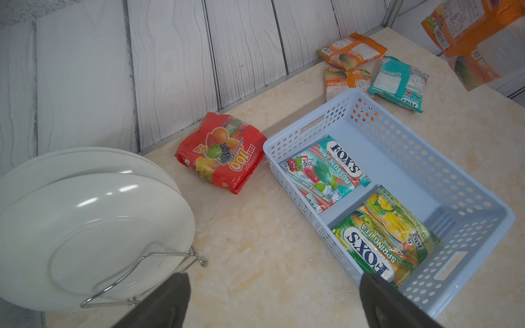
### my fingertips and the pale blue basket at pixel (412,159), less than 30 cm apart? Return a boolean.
false

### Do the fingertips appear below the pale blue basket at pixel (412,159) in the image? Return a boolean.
true

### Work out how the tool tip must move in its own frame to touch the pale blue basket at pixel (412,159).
28.2 cm to the right, 5.3 cm down and 26.9 cm forward

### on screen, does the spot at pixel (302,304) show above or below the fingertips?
below

